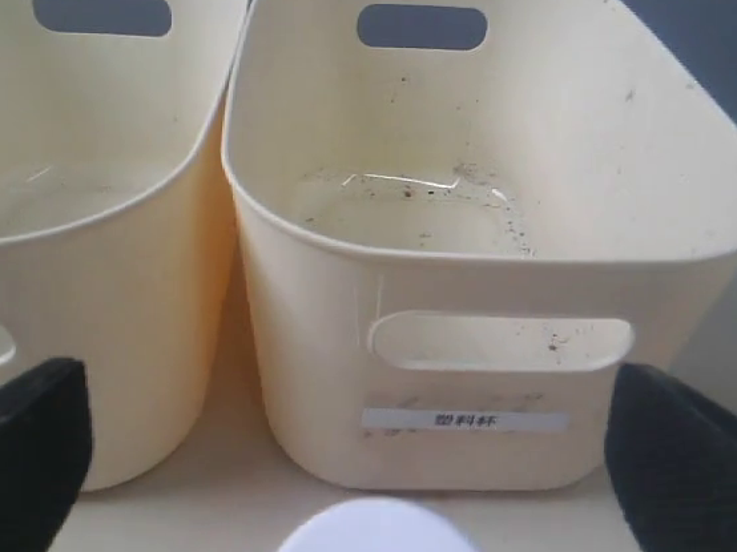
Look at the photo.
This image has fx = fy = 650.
The surface at (695,357) appears at a camera distance of 34.3 cm.
The surface at (132,213) sits 17.8 cm from the camera.
Of the surface at (568,52) and the surface at (663,535), the one with the larger depth is the surface at (568,52).
The surface at (709,503) and the surface at (249,367) differ in depth, and the closer of them is the surface at (709,503).
